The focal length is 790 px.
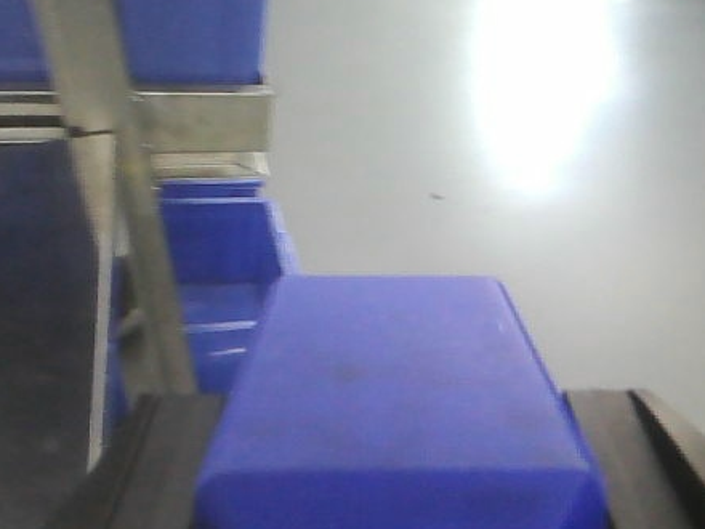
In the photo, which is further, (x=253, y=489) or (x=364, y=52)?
(x=364, y=52)

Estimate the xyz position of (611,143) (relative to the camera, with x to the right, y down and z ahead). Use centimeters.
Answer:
(71.0, -33.3, 214.0)

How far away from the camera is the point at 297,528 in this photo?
0.245 feet

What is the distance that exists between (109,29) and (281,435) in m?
0.661

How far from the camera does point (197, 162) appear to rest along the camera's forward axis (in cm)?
85.0

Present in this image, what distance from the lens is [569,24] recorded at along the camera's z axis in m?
2.787

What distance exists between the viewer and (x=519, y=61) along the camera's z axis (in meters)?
2.577

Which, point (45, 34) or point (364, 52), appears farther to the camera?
point (364, 52)

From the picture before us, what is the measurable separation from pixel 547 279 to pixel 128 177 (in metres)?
1.148

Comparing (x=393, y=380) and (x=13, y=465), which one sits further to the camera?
(x=13, y=465)

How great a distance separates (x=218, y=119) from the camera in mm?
810

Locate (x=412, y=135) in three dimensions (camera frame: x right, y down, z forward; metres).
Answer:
(0.170, -0.370, 2.247)

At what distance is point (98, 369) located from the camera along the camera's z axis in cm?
45.7

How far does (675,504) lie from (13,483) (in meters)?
0.369

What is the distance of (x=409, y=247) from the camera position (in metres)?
1.836

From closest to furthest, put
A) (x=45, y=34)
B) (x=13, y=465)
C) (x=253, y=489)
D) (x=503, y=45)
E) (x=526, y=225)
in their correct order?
(x=253, y=489) → (x=13, y=465) → (x=45, y=34) → (x=526, y=225) → (x=503, y=45)

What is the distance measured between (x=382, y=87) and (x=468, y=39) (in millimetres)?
460

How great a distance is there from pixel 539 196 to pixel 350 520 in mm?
1957

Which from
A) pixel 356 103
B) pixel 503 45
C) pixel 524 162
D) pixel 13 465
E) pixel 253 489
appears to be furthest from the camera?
pixel 503 45

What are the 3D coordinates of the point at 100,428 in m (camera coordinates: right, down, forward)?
(-0.129, 0.084, 0.420)

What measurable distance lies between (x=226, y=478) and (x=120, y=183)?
2.236 ft

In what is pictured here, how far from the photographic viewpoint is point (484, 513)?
7.4cm

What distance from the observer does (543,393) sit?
0.291 ft
